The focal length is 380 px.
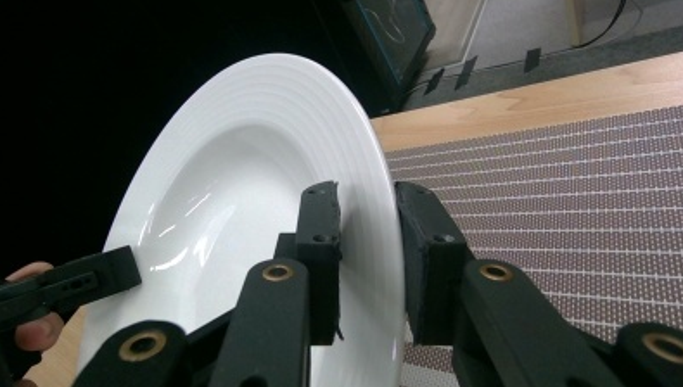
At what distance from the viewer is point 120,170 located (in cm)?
110.1

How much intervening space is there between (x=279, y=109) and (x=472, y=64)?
5.261ft

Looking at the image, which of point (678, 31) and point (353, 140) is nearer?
point (353, 140)

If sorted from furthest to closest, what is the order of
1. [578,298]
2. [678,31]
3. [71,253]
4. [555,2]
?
[555,2], [678,31], [71,253], [578,298]

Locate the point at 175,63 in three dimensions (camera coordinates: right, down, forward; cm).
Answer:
(-55.1, -43.3, 122.6)

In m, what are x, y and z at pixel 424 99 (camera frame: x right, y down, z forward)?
(0.348, -0.398, 1.589)

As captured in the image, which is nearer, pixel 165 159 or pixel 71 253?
pixel 165 159

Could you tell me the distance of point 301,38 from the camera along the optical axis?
4.246 feet

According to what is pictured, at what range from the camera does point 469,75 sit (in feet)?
5.042

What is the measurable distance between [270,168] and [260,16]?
4.094 feet

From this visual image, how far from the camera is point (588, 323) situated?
0.171m

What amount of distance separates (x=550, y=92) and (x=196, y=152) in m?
0.255

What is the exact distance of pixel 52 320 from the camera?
7.89 inches

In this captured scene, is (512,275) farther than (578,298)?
No

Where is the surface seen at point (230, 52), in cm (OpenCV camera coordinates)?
(-40.0, -50.8, 134.0)

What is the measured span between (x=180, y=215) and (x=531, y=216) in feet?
0.667

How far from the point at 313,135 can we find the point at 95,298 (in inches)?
5.94

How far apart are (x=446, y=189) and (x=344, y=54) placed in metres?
1.180

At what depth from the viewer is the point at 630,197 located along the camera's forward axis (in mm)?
199

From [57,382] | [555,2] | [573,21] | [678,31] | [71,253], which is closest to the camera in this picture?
[57,382]

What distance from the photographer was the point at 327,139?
0.410 ft

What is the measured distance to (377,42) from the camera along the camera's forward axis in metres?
1.450

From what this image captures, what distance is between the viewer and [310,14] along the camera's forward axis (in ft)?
4.042
